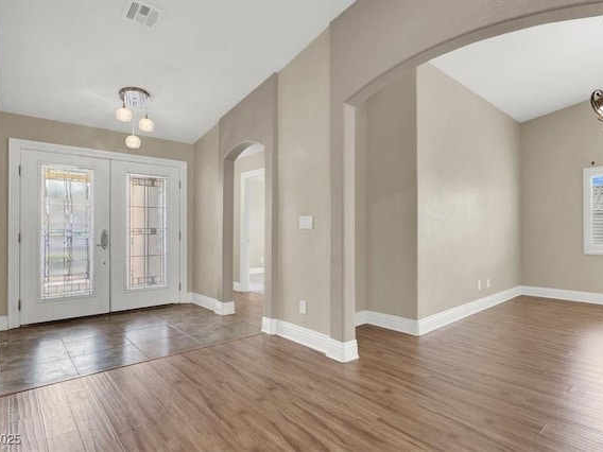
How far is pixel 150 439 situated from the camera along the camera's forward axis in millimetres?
2027

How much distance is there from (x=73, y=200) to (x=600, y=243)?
851cm

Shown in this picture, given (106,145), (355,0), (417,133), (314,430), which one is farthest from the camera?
(106,145)

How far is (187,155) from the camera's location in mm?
5889

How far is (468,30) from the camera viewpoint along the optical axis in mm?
2318

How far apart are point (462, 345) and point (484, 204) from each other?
2.75m

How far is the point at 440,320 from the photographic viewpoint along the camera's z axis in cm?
440

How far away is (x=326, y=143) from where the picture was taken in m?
3.50

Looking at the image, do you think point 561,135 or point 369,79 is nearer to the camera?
point 369,79

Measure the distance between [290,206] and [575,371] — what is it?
3145mm

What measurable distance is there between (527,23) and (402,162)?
218 cm

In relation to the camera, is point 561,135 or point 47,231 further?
point 561,135

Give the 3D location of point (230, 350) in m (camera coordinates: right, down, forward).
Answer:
(-0.74, 1.31, 3.56)

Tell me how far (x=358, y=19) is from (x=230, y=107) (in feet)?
7.57

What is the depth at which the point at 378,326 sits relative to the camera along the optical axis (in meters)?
4.45

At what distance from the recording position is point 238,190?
7207 mm

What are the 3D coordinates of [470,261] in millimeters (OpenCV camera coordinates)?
(2547, 535, 5105)

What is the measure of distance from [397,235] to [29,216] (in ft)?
15.7

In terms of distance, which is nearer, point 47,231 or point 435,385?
point 435,385

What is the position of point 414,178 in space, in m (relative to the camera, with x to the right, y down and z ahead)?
(1.38, -0.58, 4.14)

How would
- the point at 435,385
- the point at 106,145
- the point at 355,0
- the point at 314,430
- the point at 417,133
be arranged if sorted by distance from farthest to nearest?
the point at 106,145
the point at 417,133
the point at 355,0
the point at 435,385
the point at 314,430

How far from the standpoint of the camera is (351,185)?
3.39 m

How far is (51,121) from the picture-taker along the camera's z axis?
461 cm
